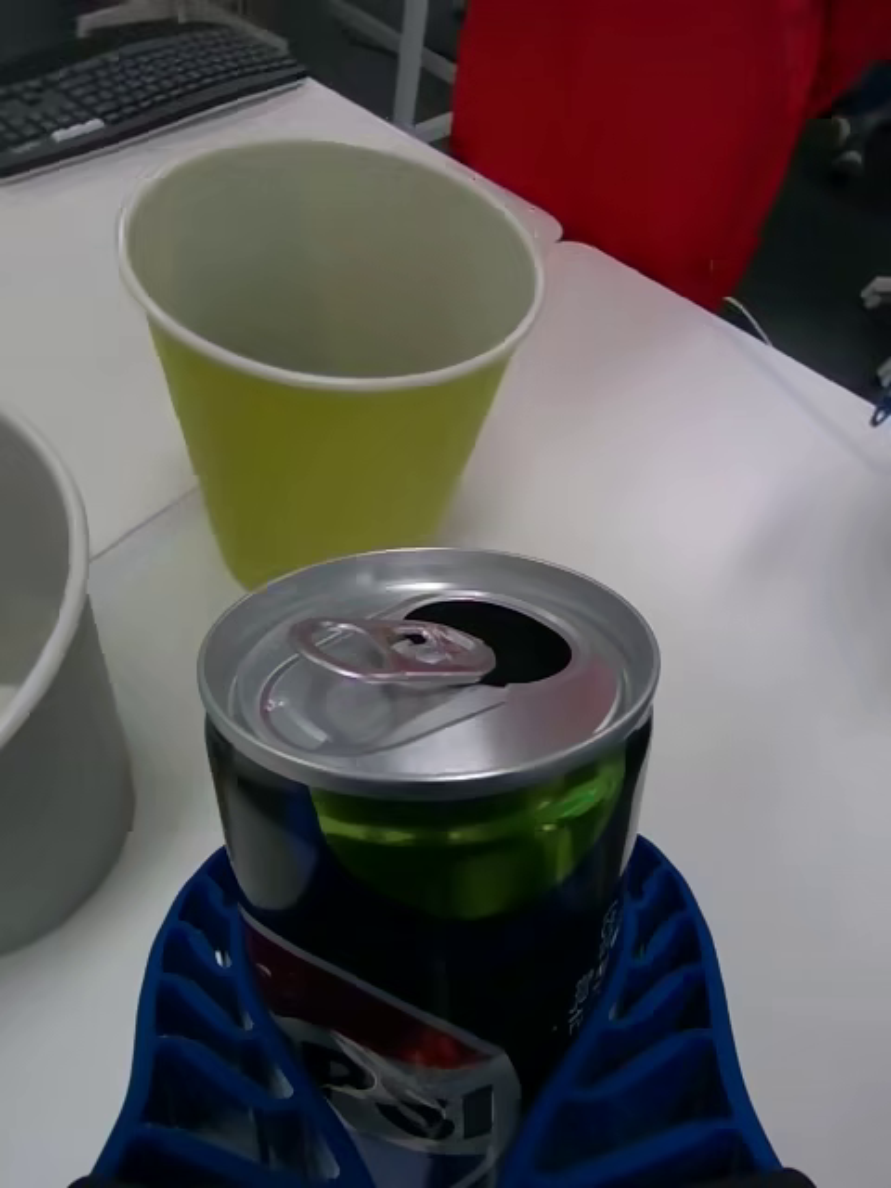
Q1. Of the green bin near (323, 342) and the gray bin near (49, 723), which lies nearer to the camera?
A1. the gray bin

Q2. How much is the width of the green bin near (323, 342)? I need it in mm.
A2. 197 mm

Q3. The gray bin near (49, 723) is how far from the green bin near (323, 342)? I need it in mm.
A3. 333 mm

